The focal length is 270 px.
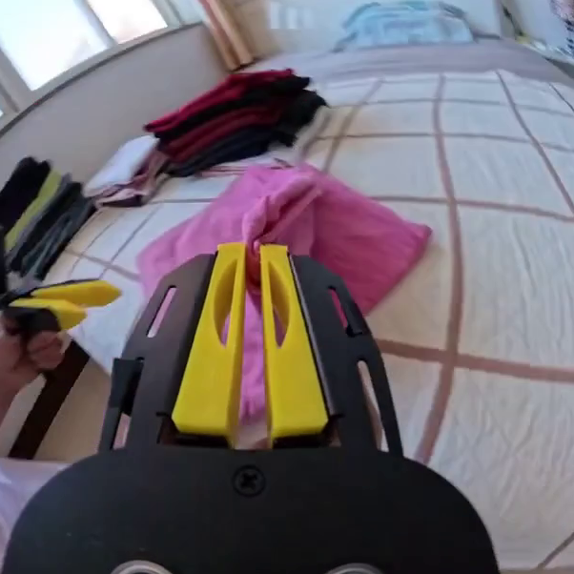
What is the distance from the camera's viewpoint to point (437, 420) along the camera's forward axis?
6.50 inches

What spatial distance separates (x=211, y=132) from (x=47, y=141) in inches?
41.31

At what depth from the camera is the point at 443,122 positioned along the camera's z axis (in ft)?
1.257

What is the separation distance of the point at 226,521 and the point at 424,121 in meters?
0.566

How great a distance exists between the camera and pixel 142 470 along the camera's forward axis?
4.2 centimetres

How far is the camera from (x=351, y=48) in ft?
3.492

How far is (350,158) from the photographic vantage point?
0.388 meters

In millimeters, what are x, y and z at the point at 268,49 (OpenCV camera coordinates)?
(-86, -1789, 1533)

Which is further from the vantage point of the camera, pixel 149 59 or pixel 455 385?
pixel 149 59

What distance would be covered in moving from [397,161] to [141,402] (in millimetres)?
413

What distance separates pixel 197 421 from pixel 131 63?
1.797m

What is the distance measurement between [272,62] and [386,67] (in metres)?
1.000

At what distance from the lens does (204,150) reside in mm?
448

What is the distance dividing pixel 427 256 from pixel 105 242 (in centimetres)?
61.5

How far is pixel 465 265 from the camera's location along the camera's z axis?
0.225 metres

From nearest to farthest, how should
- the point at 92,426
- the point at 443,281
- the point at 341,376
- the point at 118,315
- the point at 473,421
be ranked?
the point at 341,376
the point at 473,421
the point at 443,281
the point at 118,315
the point at 92,426

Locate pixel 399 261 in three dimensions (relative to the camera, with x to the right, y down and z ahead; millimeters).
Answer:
(106, -23, 239)

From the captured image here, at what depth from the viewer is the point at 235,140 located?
0.412 m

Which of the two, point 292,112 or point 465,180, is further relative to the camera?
point 292,112

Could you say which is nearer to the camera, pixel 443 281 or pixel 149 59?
pixel 443 281

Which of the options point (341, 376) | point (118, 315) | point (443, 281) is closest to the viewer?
point (341, 376)

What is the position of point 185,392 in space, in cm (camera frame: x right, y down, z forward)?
(-2.6, 2.8, 6.4)

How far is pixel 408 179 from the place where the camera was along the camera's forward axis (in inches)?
12.59
